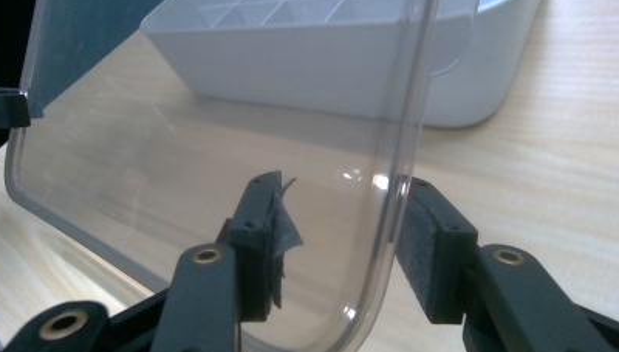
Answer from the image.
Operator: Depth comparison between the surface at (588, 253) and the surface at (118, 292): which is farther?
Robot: The surface at (118, 292) is more distant.
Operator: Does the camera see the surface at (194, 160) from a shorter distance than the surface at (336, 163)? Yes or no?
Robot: No.
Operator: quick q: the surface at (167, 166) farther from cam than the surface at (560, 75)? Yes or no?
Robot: Yes.
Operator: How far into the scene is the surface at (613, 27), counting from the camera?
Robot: 22.8 cm.
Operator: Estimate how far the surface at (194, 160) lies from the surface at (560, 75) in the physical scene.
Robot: I get 26.1 cm.
